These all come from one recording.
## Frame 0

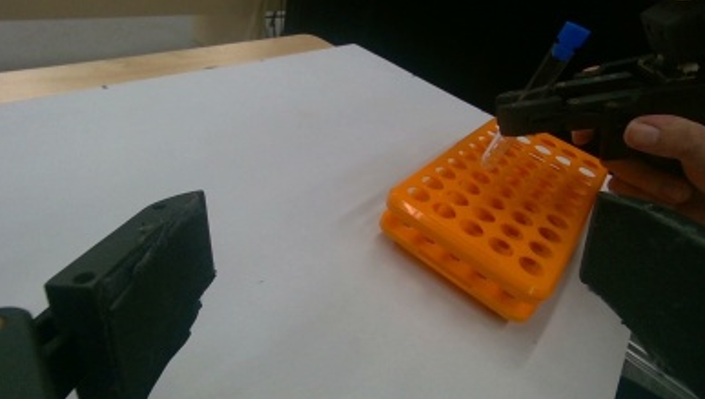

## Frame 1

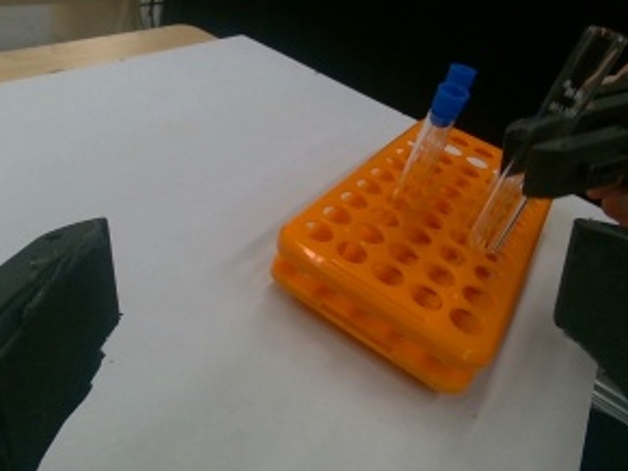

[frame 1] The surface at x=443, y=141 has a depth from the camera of 10.6 inches.
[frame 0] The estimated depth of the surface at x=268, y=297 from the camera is 9.9 inches.
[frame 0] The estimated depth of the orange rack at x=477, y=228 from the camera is 10.9 inches.
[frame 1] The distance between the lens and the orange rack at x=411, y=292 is 9.7 inches.
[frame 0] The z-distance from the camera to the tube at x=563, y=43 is 9.8 inches.
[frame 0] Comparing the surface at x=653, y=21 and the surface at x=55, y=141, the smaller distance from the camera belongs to the surface at x=653, y=21.
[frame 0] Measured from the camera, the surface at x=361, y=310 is 10.2 inches away.
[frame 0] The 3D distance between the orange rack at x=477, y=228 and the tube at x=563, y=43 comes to 5.2 inches.
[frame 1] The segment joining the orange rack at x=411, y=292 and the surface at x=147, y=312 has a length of 5.6 inches.
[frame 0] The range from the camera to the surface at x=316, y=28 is 58.3 inches.
